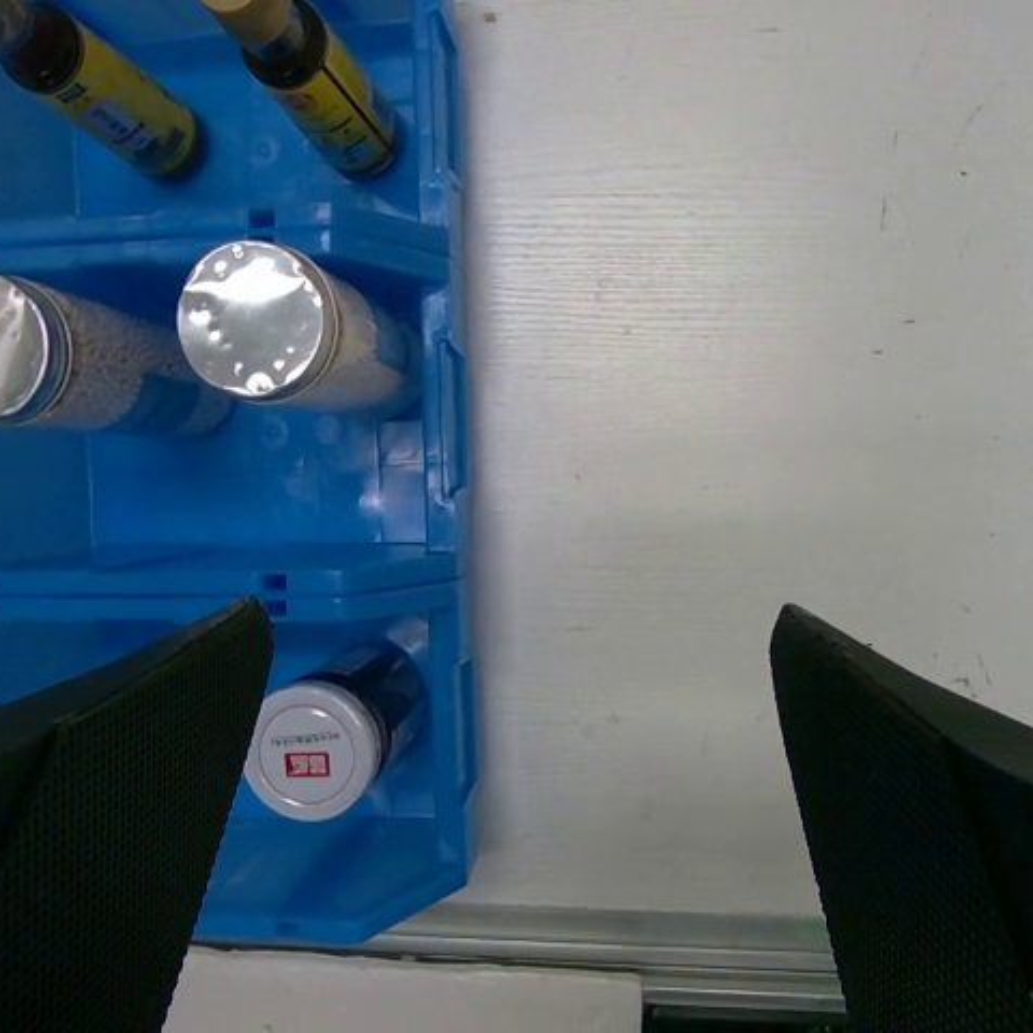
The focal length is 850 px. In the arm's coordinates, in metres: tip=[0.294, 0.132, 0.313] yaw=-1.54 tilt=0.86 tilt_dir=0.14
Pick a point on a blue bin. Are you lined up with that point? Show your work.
Blue bin: pixel (334, 881)
Spot straight below the gripper: (613, 542)
Offset right in the picture ~ -0.125 m
Offset up in the picture ~ -0.158 m
Picture right, in the arm's axes = (cos(yaw), sin(yaw)) = (cos(-1.54), sin(-1.54)) = (0.031, -1.000)
Picture up, in the arm's axes = (-sin(yaw), cos(yaw)) = (1.000, 0.031)
Move = offset right * picture right + offset up * picture up = -0.125 * (0.031, -1.000) + (-0.158) * (1.000, 0.031) = (-0.162, 0.120) m
Target = tip + move = (0.294, 0.132) + (-0.162, 0.120) = (0.132, 0.252) m
Length of the move = sqrt((-0.162)**2 + 0.120**2) = 0.202 m
Lined up (within 0.02 m)? 0.202 >= 0.02, so no
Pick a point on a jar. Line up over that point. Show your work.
Jar: pixel (9, 349)
Spot straight below the gripper: (613, 542)
Offset right in the picture ~ -0.220 m
Offset up in the picture ~ 0.077 m
Picture right, in the arm's axes = (cos(yaw), sin(yaw)) = (cos(-1.54), sin(-1.54)) = (0.031, -1.000)
Picture up, in the arm's axes = (-sin(yaw), cos(yaw)) = (1.000, 0.031)
Move = offset right * picture right + offset up * picture up = -0.220 * (0.031, -1.000) + 0.077 * (1.000, 0.031) = (0.070, 0.222) m
Target = tip + move = (0.294, 0.132) + (0.070, 0.222) = (0.364, 0.354) m
Length of the move = sqrt(0.070**2 + 0.222**2) = 0.233 m
Lined up before moving (within 0.02 m)? 0.233 >= 0.02, so no
